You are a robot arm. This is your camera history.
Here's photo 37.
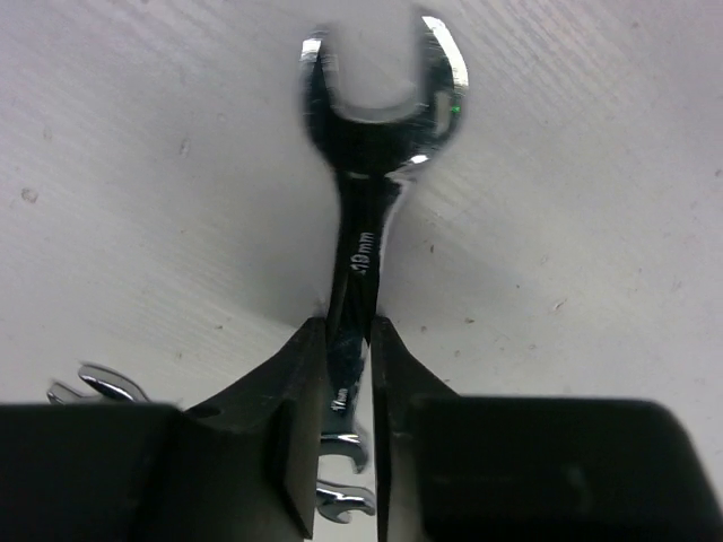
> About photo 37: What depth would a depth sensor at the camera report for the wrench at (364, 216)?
119mm
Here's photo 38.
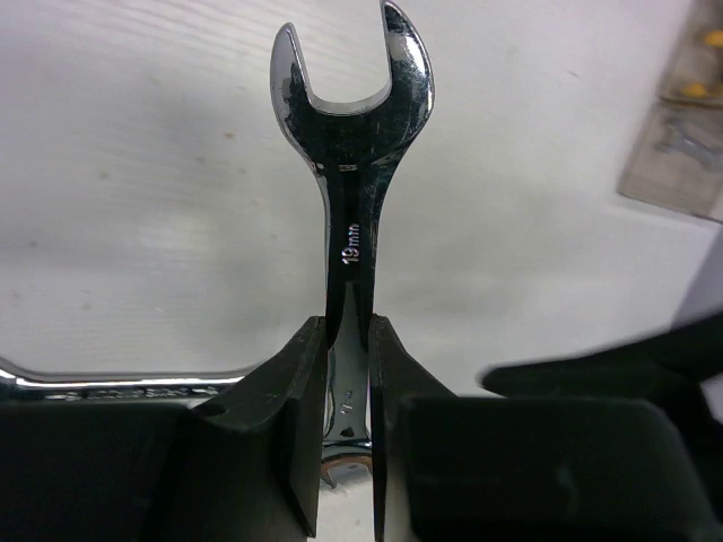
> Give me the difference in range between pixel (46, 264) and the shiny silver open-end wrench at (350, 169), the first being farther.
59mm
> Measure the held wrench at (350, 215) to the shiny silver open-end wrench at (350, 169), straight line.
12mm
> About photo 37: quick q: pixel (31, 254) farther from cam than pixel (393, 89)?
Yep
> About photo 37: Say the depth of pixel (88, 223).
120mm
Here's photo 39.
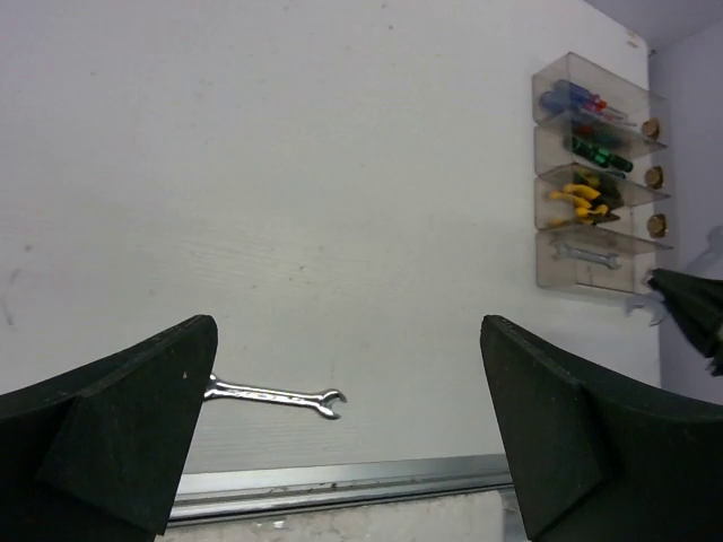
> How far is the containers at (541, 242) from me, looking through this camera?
613mm
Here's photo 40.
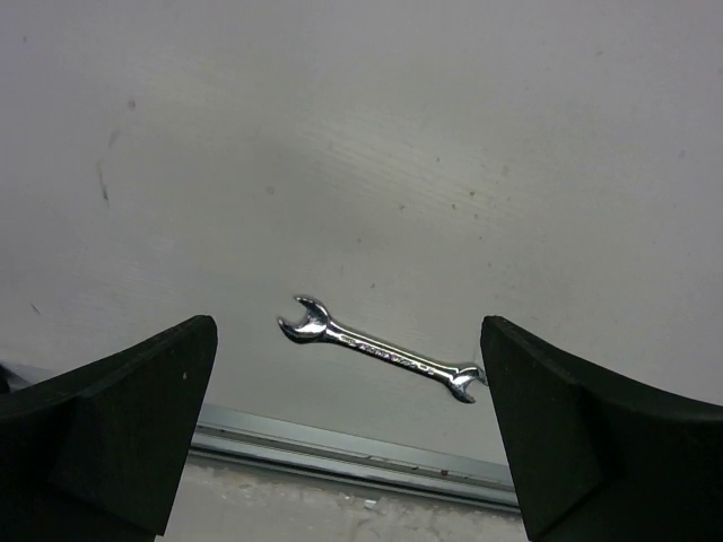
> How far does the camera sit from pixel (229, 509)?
297mm
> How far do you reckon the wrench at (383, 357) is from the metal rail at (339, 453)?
77mm
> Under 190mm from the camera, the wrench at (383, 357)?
Nope
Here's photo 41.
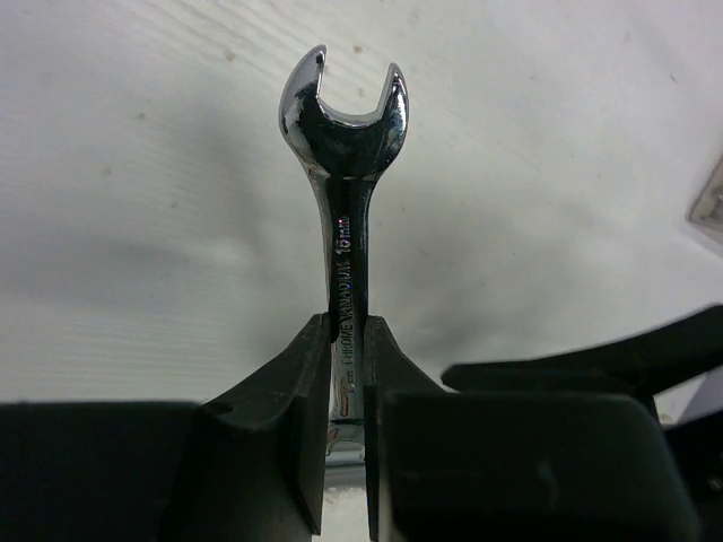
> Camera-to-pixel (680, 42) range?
282mm
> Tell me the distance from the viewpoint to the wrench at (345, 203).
118mm
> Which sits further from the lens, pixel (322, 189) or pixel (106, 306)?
Pixel (106, 306)
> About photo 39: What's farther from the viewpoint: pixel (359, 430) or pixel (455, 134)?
Pixel (455, 134)
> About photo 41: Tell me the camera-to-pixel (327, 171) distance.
113mm
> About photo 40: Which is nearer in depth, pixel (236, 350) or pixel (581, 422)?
Pixel (581, 422)
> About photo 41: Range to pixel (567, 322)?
351mm
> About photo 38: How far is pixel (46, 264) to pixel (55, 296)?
14mm
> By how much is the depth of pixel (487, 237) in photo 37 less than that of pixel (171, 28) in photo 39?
270mm
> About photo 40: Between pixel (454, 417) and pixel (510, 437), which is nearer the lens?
Pixel (510, 437)
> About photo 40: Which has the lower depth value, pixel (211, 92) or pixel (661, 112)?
Pixel (211, 92)
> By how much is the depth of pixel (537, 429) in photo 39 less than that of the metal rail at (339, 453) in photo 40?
212mm
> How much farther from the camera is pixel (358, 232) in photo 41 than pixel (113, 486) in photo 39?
34mm
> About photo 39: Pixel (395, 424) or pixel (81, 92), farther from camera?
Pixel (395, 424)
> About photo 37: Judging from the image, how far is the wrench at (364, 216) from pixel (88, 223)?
75mm
